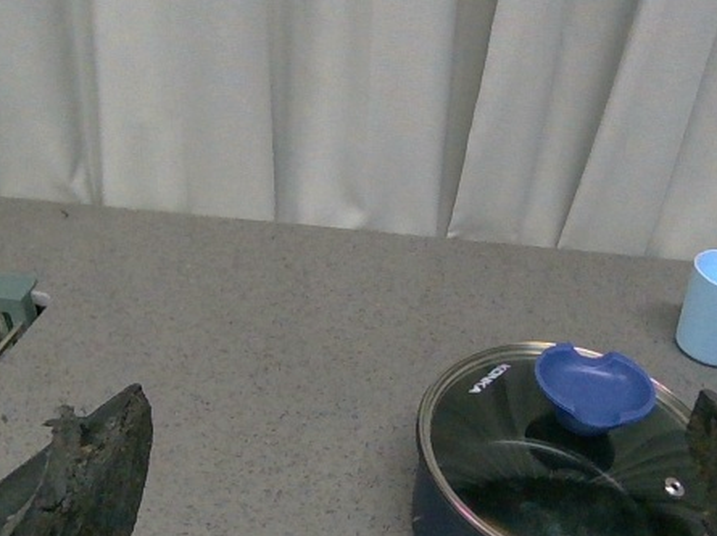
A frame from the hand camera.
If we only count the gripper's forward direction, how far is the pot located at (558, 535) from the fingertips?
13.5 cm.

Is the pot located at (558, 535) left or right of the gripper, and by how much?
Right by 9.0 cm.

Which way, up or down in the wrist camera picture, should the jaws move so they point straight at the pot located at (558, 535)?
Down.

